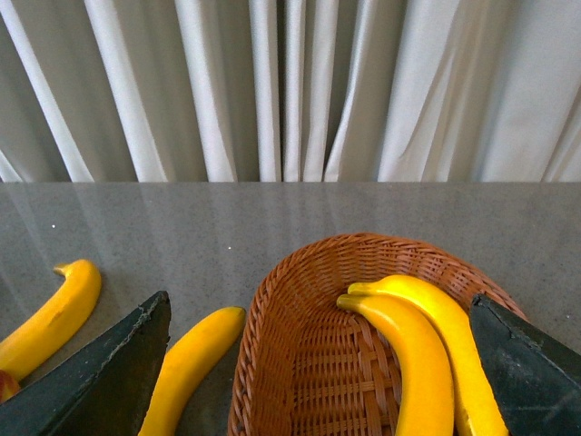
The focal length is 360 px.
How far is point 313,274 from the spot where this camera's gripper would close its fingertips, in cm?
29.5

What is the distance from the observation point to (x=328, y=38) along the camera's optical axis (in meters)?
0.52

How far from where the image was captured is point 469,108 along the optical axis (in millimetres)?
589

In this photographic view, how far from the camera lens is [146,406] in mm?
87

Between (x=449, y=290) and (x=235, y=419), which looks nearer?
(x=235, y=419)

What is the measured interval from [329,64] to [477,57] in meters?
0.22

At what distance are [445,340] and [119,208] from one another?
1.727 ft

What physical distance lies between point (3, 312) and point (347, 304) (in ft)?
1.28

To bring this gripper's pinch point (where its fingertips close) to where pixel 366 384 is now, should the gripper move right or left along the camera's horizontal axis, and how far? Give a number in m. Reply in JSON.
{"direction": "right", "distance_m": 0.058}

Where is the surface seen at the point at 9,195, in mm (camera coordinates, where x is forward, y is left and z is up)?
(640, 503, 47)

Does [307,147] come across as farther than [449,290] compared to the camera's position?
Yes

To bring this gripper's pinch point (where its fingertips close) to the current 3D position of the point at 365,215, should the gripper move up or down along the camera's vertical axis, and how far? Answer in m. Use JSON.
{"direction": "up", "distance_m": 0.033}

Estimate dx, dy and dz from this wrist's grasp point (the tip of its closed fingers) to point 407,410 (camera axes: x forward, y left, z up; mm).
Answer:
(157, -76, -112)

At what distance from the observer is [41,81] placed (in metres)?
0.58

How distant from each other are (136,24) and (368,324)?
0.54m

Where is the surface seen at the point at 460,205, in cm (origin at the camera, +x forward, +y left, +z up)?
(59.4, -28.0, 2.7)

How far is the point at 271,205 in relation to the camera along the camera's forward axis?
603 mm

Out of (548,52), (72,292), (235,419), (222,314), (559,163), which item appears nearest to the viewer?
(235,419)

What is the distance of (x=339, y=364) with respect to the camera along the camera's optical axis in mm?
331

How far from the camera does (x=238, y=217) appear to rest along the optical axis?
22.60 inches

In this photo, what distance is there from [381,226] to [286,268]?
23.2 centimetres

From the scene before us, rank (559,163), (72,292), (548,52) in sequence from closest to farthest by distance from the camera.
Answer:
(72,292) < (548,52) < (559,163)

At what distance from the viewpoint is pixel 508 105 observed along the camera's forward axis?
22.47 inches

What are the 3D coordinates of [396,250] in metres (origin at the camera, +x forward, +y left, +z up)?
(0.397, -0.116, -0.031)

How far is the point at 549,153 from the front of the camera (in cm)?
60.5

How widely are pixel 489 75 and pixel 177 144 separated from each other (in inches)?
21.54

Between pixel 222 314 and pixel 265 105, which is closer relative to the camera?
pixel 222 314
